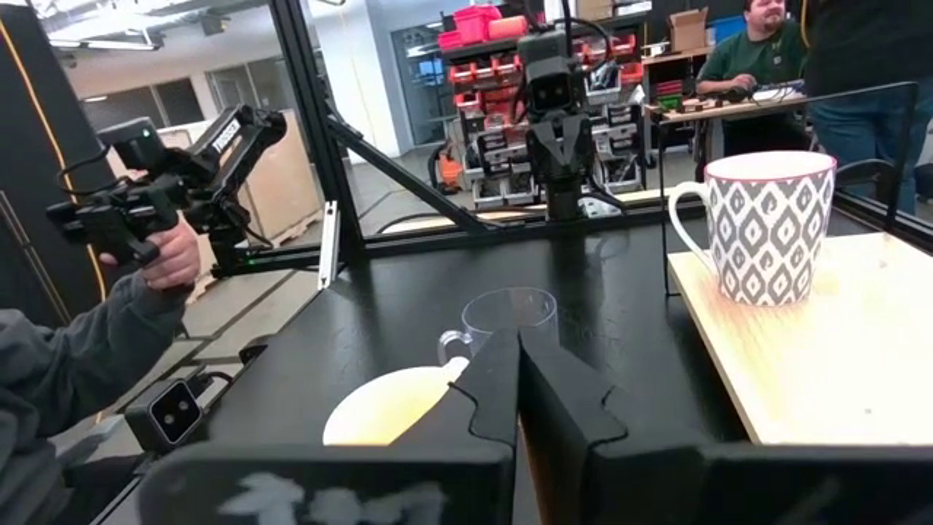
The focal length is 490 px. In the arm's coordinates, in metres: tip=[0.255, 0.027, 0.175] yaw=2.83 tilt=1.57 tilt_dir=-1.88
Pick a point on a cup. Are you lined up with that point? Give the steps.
Cup: pixel (766, 191)
Going straight down, the gripper lands: below the picture
Gap right in the picture ≈ 0.166 m
Gap up in the picture ≈ 0.199 m
Picture right, in the arm's axes = (cos(yaw), sin(yaw)) = (cos(2.83), sin(2.83)) = (-0.952, 0.307)
Picture up, in the arm's axes = (-sin(yaw), cos(yaw)) = (-0.307, -0.952)
Move = gap right × picture right + gap up × picture up = 0.166 × (-0.952, 0.307) + 0.199 × (-0.307, -0.952) = (-0.219, -0.138) m
Target = tip + move = (0.255, 0.027) + (-0.219, -0.138) = (0.036, -0.111) m
Distance to move = √((-0.219)² + (-0.138)²) = 0.259 m
Lined up (within 0.02 m)? 0.259 ≥ 0.02, so no
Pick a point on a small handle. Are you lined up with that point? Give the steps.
Small handle: pixel (685, 188)
Going straight down, the gripper lands: below the picture
Gap right in the picture ≈ 0.139 m
Gap up in the picture ≈ 0.255 m
Picture right, in the arm's axes = (cos(yaw), sin(yaw)) = (cos(2.83), sin(2.83)) = (-0.952, 0.307)
Picture up, in the arm's axes = (-sin(yaw), cos(yaw)) = (-0.307, -0.952)
Move = gap right × picture right + gap up × picture up = 0.139 × (-0.952, 0.307) + 0.255 × (-0.307, -0.952) = (-0.211, -0.200) m
Target = tip + move = (0.255, 0.027) + (-0.211, -0.200) = (0.044, -0.173) m
Distance to move = √((-0.211)² + (-0.200)²) = 0.291 m
Lined up (within 0.02 m)? 0.291 ≥ 0.02, so no
